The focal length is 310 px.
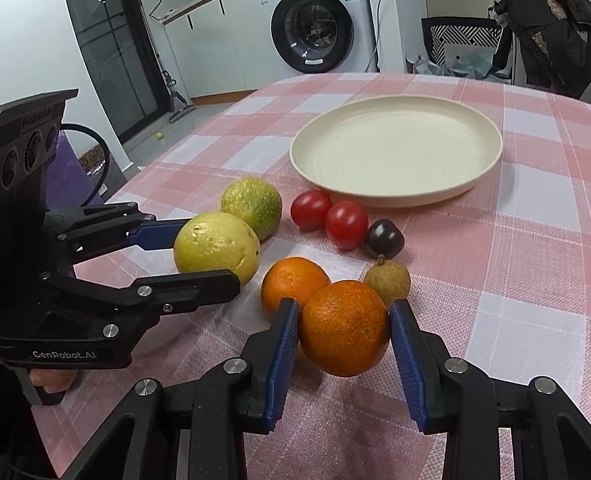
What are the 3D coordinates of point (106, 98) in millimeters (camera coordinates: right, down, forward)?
(-1486, -1031, 1800)

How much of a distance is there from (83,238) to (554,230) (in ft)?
1.039

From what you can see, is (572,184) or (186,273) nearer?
(186,273)

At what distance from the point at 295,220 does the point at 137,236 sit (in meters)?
0.111

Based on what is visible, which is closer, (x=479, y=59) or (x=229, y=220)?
(x=229, y=220)

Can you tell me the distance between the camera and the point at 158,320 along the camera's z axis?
0.131 metres

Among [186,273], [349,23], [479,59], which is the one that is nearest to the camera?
[186,273]

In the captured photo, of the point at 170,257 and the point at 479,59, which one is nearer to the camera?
the point at 170,257

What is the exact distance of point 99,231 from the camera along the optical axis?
165 millimetres

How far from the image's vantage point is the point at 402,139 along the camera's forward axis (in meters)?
0.278

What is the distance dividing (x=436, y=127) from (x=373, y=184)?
0.115m

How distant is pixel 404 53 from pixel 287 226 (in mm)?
1335

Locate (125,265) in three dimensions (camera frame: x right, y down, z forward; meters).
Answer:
(-0.169, 0.025, 0.266)

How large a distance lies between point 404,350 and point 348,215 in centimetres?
11.3

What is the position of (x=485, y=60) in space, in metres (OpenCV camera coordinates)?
(0.999, -1.003, 1.210)

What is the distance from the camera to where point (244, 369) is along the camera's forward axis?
0.249 ft

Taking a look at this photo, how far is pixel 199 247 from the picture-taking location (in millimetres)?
152

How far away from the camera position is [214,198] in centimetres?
30.2

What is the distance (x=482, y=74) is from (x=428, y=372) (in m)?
1.725

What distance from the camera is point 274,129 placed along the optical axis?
38.7cm

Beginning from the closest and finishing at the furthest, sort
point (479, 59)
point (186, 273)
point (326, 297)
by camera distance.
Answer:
point (326, 297), point (186, 273), point (479, 59)

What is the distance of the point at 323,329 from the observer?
0.334ft

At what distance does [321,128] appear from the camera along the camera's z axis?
31.2 cm
